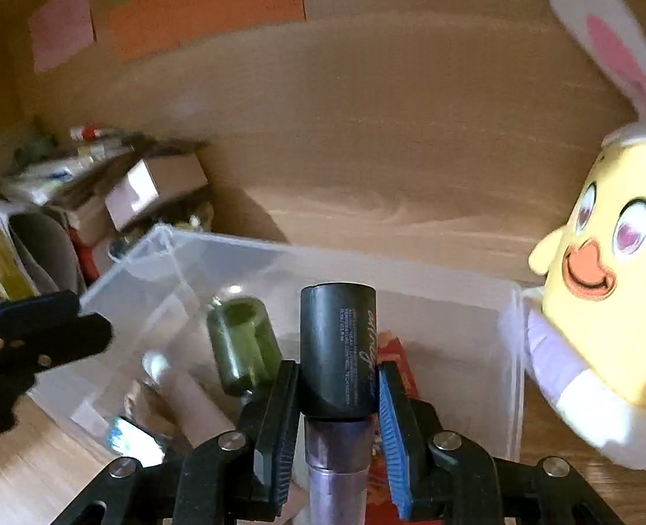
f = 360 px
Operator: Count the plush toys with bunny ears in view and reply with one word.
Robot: One
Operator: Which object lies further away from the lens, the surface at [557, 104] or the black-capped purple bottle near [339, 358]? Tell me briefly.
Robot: the surface at [557, 104]
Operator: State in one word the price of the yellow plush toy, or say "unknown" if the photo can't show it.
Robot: Unknown
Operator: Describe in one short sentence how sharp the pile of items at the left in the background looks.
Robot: The pile at the left looks soft and somewhat blurry.
